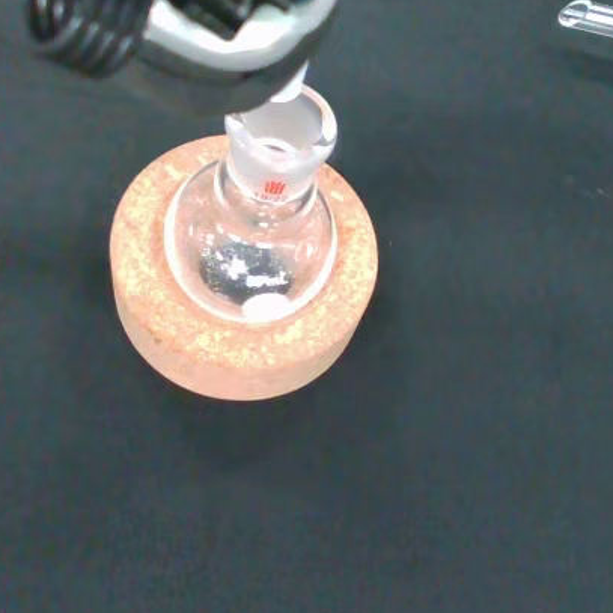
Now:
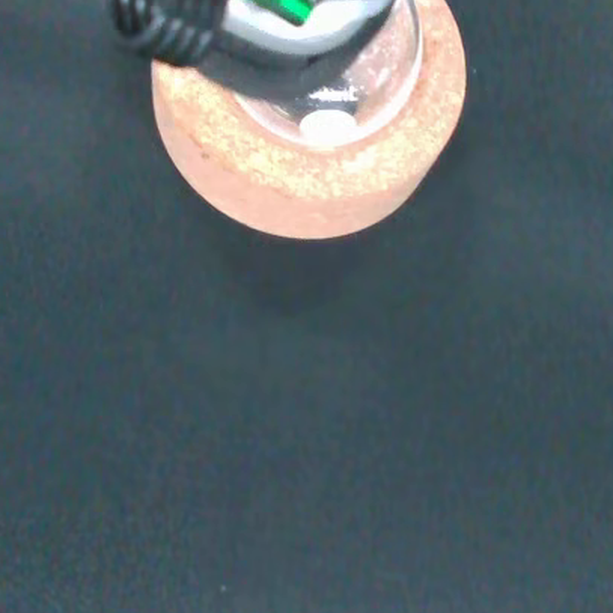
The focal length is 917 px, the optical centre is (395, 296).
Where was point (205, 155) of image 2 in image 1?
[158, 340]
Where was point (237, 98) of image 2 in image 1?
[183, 288]
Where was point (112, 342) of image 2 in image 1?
[82, 506]
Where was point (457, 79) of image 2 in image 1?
[370, 257]
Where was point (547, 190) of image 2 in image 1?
[460, 340]
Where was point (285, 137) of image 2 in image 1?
[226, 318]
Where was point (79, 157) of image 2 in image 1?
[51, 346]
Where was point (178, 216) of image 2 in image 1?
[138, 389]
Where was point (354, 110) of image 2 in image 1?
[285, 291]
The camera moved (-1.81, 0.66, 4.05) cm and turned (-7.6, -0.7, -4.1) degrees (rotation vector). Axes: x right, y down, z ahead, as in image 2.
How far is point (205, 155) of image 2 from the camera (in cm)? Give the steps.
In image 1: (158, 340)
Lens distortion: small
Corrected for the turn = (158, 340) rotated by (7.6, 0.7, 4.1) degrees = (171, 202)
Shift in y = 202 − 155 = 47 px
Pixels from centre = 202 − 296 = -94 px
Depth = (focal length × move down − pixels from centre × move ahead) ÷ shift = (917 × 0.66 − (-94) × 4.05) ÷ 47 = (605.22 − (-380.7)) ÷ 47 = 985.92 ÷ 47 = 21.0 cm
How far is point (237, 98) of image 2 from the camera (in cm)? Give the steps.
In image 1: (183, 288)
Lens distortion: small
Corrected for the turn = (183, 288) rotated by (7.6, 0.7, 4.1) degrees = (198, 151)
Shift in y = 151 − 98 = 53 px
Pixels from centre = 151 − 296 = -145 px
Depth = (focal length × move down − pixels from centre × move ahead) ÷ shift = (917 × 0.66 − (-145) × 4.05) ÷ 53 = (605.22 − (-587.25)) ÷ 53 = 1192.47 ÷ 53 = 22.5 cm
